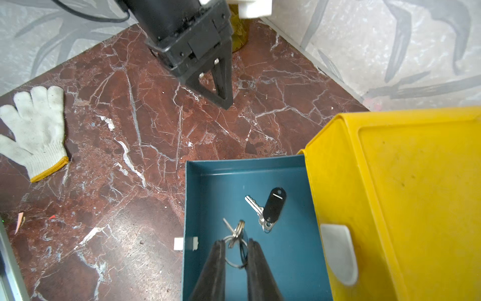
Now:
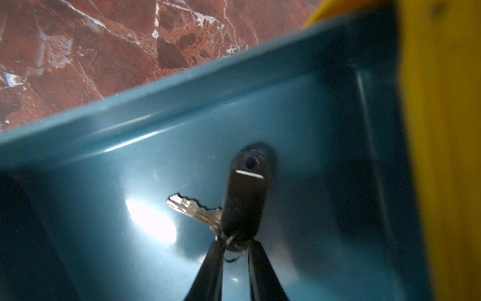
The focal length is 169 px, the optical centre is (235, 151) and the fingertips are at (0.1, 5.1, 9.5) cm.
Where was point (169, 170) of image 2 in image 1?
[247, 187]
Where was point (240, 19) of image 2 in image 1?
[284, 141]
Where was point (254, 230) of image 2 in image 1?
[276, 219]
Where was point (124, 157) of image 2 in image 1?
[233, 178]
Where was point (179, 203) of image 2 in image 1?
[249, 199]
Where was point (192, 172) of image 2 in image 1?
[255, 189]
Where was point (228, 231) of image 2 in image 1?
[265, 217]
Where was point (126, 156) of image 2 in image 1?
[233, 177]
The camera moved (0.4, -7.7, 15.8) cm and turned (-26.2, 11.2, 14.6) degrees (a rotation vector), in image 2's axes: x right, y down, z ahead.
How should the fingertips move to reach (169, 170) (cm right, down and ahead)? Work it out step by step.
Same point in image 1: (247, 187)
Lens distortion: small, but non-square pixels can throw off triangulation
Estimated depth ≈ 9.3 cm
Right of the camera = (x - centre x) × depth / focal length = (169 - 235) × 9.3 / 169 = -3.6 cm
Down from the camera = (y - centre y) × depth / focal length = (170 - 151) × 9.3 / 169 = 1.0 cm
From the fingertips = (right, down, depth) - fingertips = (-3.6, 1.0, 9.3) - (0.1, 5.1, 9.5) = (-3.7, -4.1, -0.2) cm
Would the fingertips close on that exact spot? no
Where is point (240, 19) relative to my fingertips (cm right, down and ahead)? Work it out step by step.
Same point in image 1: (284, 141)
Lens distortion: small, but non-square pixels can throw off triangulation
Estimated depth ≈ 16.5 cm
Right of the camera ≈ 0.6 cm
Down from the camera ≈ -12.0 cm
From the fingertips = (right, down, depth) - fingertips = (0.6, -12.0, 16.5) - (0.1, 5.1, 9.5) = (0.5, -17.1, 7.0) cm
Would the fingertips close on that exact spot? no
